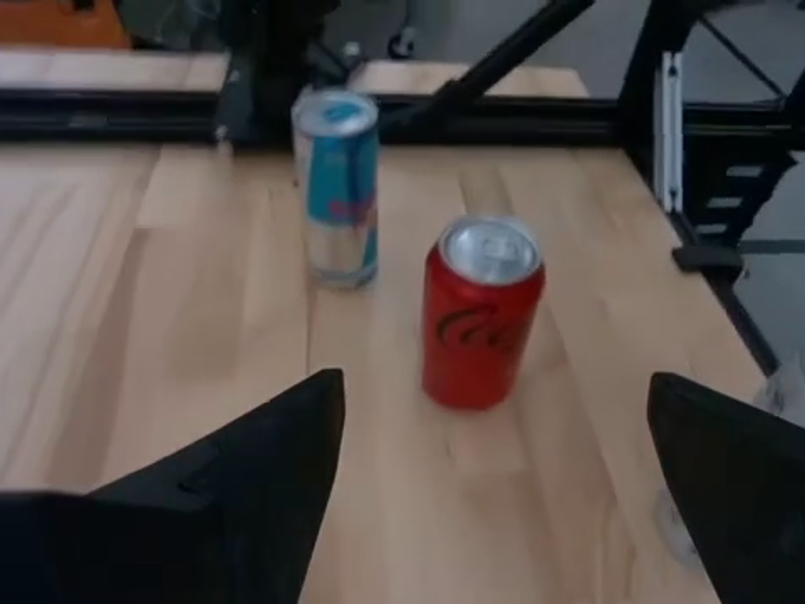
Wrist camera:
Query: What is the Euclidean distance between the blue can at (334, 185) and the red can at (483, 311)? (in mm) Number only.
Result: 140
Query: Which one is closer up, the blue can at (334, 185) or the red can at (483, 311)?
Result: red can
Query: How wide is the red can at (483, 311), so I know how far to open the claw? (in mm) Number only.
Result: 59
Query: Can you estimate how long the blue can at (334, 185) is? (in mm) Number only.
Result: 138
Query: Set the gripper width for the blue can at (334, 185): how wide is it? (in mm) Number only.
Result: 49
